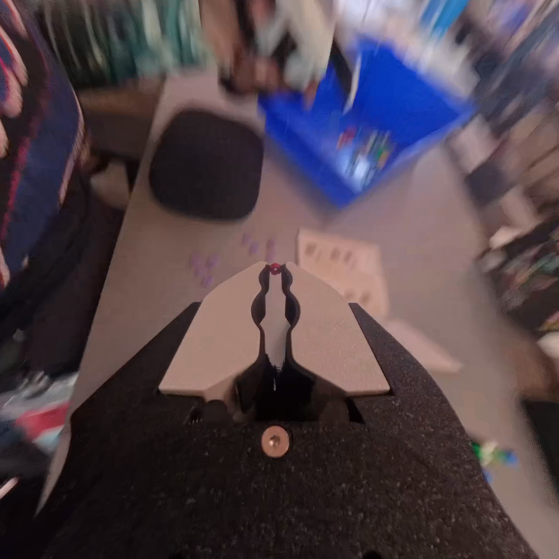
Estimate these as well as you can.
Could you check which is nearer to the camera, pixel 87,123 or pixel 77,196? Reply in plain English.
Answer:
I'd say pixel 77,196.
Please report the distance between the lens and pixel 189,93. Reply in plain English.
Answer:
The depth is 352 mm.
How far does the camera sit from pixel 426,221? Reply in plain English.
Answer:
400 mm, roughly.
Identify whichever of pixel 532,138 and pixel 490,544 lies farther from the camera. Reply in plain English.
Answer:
Pixel 532,138, it's more distant.
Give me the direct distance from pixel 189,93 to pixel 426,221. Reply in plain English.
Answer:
Somewhere around 427 mm.
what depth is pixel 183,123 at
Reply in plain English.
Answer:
Depth: 300 mm.
